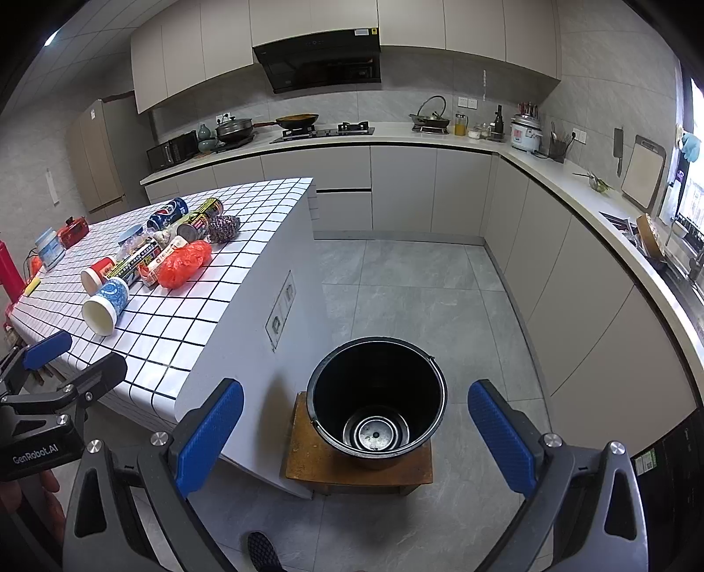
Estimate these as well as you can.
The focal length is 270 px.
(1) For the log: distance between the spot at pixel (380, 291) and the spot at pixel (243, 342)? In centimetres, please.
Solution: Just about 130 centimetres.
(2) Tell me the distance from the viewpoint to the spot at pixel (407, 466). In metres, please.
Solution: Estimated at 0.54 metres.
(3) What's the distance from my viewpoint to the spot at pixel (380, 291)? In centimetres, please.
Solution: 165 centimetres.
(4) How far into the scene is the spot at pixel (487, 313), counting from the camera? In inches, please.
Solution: 57 inches.
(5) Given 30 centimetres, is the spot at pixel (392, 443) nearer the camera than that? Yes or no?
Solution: no
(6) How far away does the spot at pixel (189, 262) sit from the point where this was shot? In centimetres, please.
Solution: About 35 centimetres from the camera.
